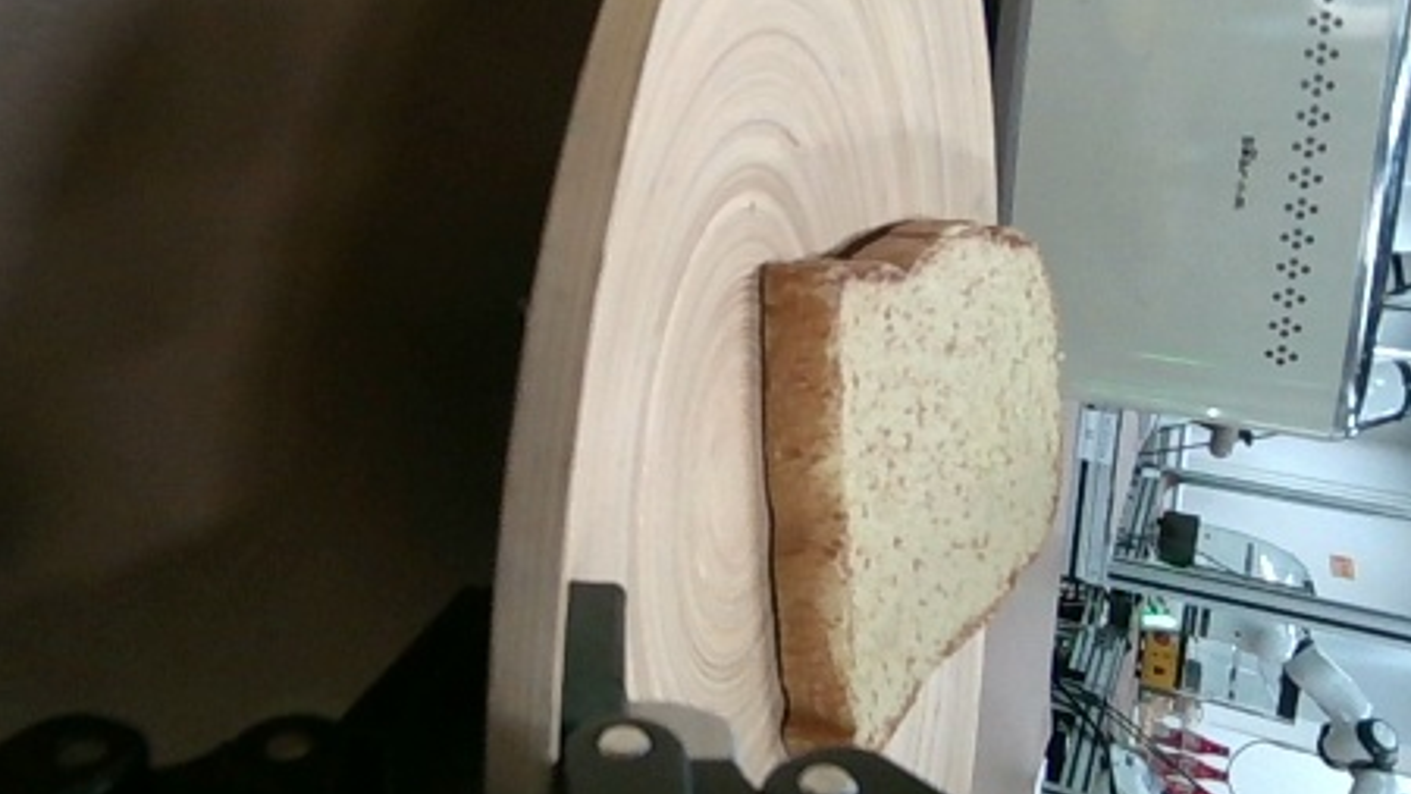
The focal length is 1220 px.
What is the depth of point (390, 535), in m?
0.194
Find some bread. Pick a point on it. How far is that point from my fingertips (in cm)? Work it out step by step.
Where the fingertips would meet: at (523, 699), depth ≈ 16.4 cm
Bread: at (942, 450), depth ≈ 25.8 cm
Forward = object depth - fingertip depth = 25.8 - 16.4 = 9.4 cm
Right of the fingertips ≈ 8.3 cm
Down from the fingertips ≈ -1.7 cm
Distance = √(forward² + right² + down²) = √(9.4² + 8.3² + (-1.7)²) = 12.7 cm
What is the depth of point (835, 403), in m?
0.223
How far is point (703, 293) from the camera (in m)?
0.205
